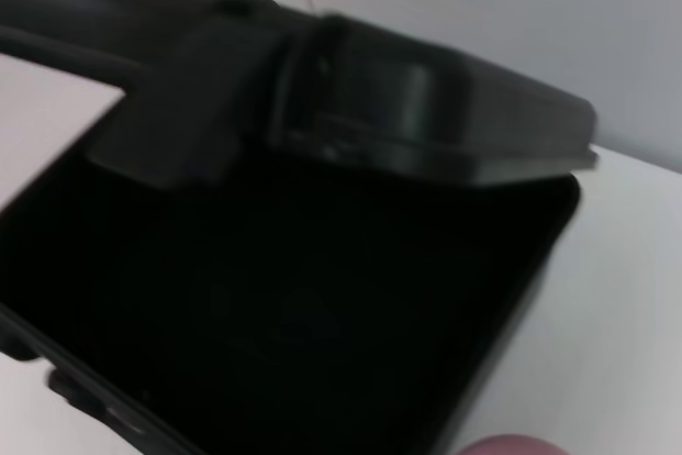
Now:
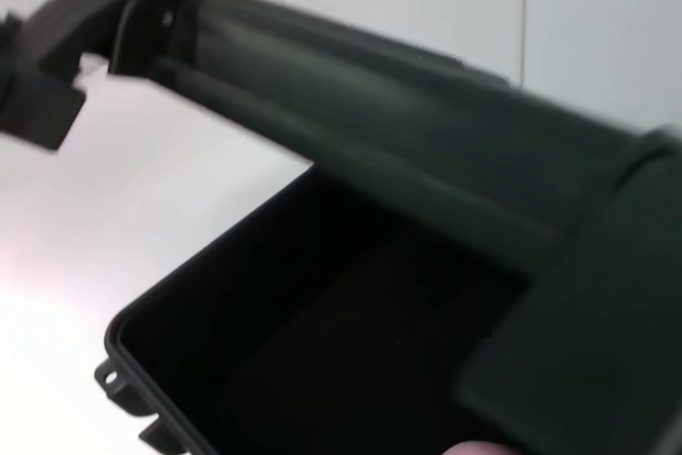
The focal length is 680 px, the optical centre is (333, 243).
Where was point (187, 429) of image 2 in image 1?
[31, 331]
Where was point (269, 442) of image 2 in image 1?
[125, 348]
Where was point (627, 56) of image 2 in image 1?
out of view
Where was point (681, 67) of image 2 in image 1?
out of view
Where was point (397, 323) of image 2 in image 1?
[227, 231]
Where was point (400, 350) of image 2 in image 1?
[231, 253]
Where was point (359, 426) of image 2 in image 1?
[202, 321]
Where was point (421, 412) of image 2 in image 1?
[253, 300]
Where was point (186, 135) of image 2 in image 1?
[15, 95]
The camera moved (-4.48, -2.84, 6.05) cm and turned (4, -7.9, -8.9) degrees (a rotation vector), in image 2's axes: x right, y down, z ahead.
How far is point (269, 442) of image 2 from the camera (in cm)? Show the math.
In image 1: (125, 348)
Lens distortion: small
With the camera's turn undone = (125, 348) rotated by (-4, 7.9, 8.9) degrees = (205, 367)
Parallax in y = 367 - 442 = -75 px
Pixels from centre = 367 - 243 = 124 px
Depth = (focal length * move down - pixels from centre * move ahead) / parallax = (680 * (-2.84) - 124 * 6.05) / (-75) = (-1931.2 - 750.2) / (-75) = -2681.4 / (-75) = 35.8 cm
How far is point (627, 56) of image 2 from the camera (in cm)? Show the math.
In image 1: out of view, so can't triangulate
Depth: about 42.4 cm
